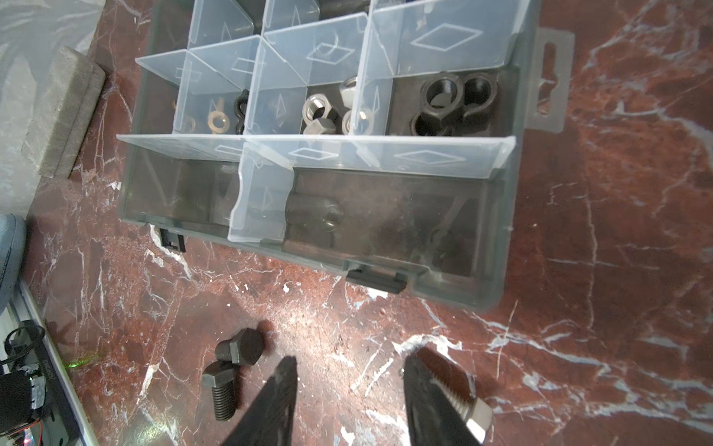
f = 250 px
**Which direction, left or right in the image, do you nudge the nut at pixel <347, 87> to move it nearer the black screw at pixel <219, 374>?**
left

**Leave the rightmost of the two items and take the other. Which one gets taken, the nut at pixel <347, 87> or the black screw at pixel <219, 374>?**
the black screw

